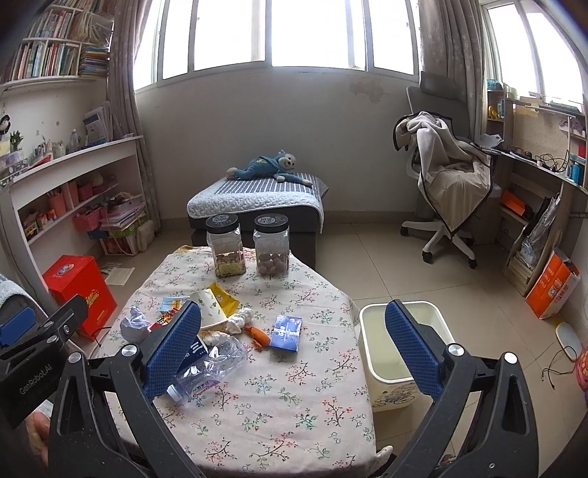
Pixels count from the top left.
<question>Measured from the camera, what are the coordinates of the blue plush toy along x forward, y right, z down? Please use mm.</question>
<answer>[1120, -153, -380]</answer>
